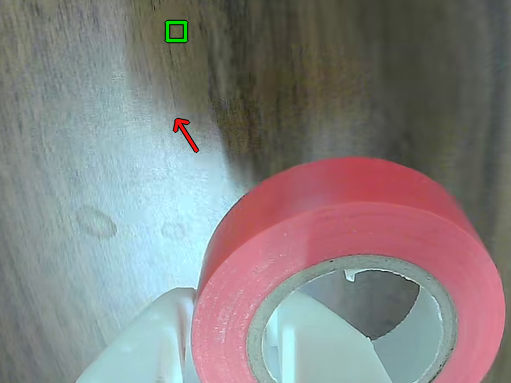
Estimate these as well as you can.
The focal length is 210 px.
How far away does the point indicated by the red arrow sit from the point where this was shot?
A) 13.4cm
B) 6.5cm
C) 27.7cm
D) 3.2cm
A) 13.4cm
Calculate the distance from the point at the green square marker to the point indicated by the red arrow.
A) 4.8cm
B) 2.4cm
A) 4.8cm
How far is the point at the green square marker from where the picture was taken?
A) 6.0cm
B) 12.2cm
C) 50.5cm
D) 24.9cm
B) 12.2cm
